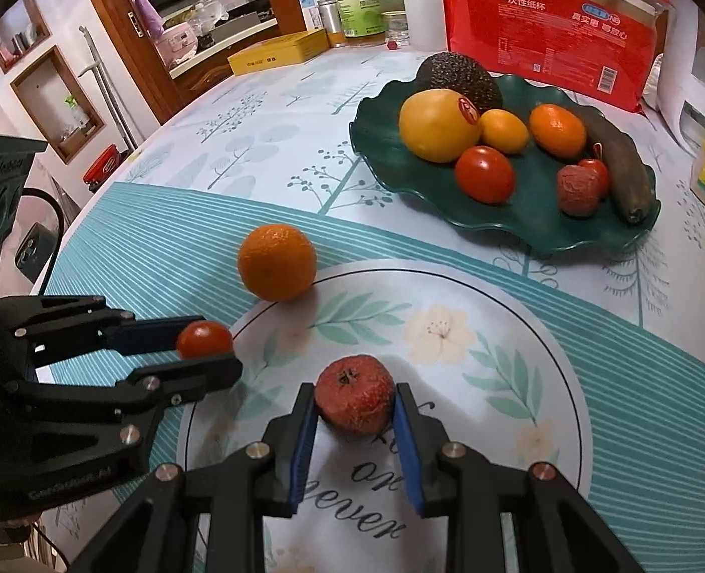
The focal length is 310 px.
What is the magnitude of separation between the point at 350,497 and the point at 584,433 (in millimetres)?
108

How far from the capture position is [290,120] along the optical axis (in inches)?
11.08

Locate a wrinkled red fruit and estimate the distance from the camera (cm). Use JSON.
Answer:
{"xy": [356, 392], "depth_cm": 10.2}

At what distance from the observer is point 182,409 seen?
13.9cm

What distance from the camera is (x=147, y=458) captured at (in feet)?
0.222

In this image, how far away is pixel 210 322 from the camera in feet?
0.435

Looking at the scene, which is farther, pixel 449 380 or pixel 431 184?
pixel 431 184

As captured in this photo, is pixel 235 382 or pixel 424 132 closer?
pixel 235 382

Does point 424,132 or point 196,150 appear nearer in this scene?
point 424,132

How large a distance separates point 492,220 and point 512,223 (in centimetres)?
1.2

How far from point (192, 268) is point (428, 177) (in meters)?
0.169

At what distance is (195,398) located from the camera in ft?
0.356

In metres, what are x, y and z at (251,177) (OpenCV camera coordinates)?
(-0.083, -0.092, 0.234)

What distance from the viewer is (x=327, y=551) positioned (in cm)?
9.2

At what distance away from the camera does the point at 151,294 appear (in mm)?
190

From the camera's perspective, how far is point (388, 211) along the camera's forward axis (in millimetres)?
182

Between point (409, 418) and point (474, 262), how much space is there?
0.310ft

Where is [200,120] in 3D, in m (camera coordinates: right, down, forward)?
(-0.224, -0.252, 0.367)
